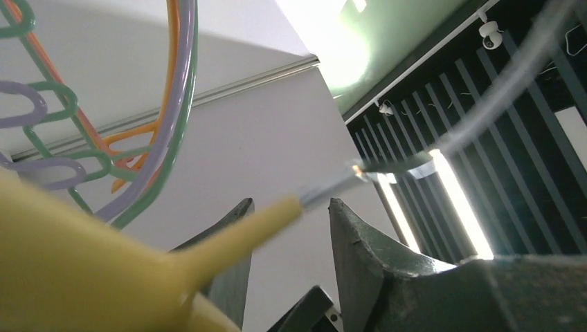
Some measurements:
The estimated depth of point [421, 137] from the camera is two hundred thirty-six centimetres.
Measured from the camera, the farther of point [480, 211] and point [558, 45] is point [480, 211].
Between point [566, 75] and point [302, 60], the object deeper in the scene is point [566, 75].
